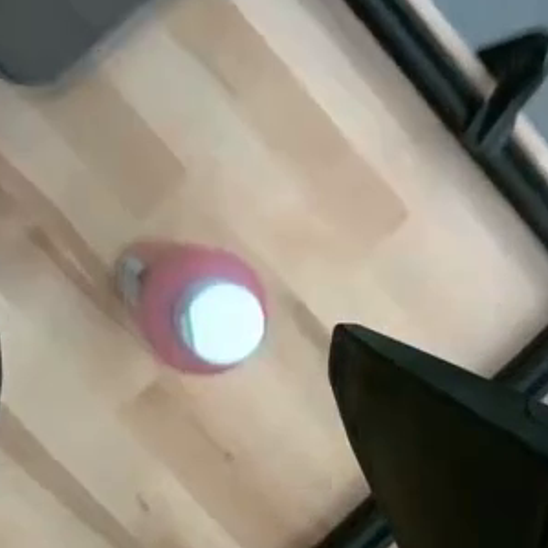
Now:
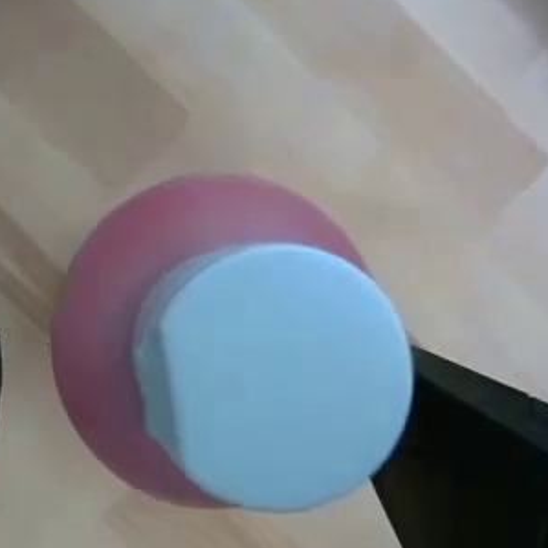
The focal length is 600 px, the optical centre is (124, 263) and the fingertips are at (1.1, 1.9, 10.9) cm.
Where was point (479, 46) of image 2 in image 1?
[372, 141]
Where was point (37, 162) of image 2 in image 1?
[95, 199]
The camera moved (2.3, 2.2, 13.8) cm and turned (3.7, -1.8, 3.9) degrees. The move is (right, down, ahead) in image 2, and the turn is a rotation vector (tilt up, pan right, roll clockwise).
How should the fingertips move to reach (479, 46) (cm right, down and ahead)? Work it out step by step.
In image 1: (372, 141)
Lens distortion: small
With the camera's turn undone = (372, 141) rotated by (-3.7, 1.8, -3.9) degrees = (384, 162)
Parallax in y = 162 - 46 = 116 px
Pixels from centre = 162 - 263 = -101 px
Depth = (focal length * move down - pixels from centre * move ahead) / parallax = (600 * 2.2 - (-101) * 13.8) / 116 = (1320 - (-1393.8)) / 116 = 2713.8 / 116 = 23.4 cm
Right of the camera ≈ 14.0 cm
Down from the camera ≈ -8.6 cm
Offset = (right, down, depth) - fingertips = (14.0, -8.6, 23.4) - (1.1, 1.9, 10.9) = (12.9, -10.5, 12.5) cm
Would the fingertips close on that exact spot? no
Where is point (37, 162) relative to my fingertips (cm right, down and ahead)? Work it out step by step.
In image 1: (95, 199)
Lens distortion: small
With the camera's turn undone = (95, 199) rotated by (-3.7, 1.8, -3.9) degrees = (111, 239)
Parallax in y = 239 - 162 = 77 px
Pixels from centre = 239 - 263 = -24 px
Depth = (focal length * move down - pixels from centre * move ahead) / parallax = (600 * 2.2 - (-24) * 13.8) / 77 = (1320 - (-331.2)) / 77 = 1651.2 / 77 = 21.4 cm
Right of the camera = (x - centre x) * depth / focal length = (37 - 124) * 21.4 / 600 = -3.1 cm
Down from the camera = (y - centre y) * depth / focal length = (162 - 263) * 21.4 / 600 = -3.6 cm
Offset = (right, down, depth) - fingertips = (-3.1, -3.6, 21.4) - (1.1, 1.9, 10.9) = (-4.2, -5.5, 10.5) cm
Would the fingertips close on that exact spot? no
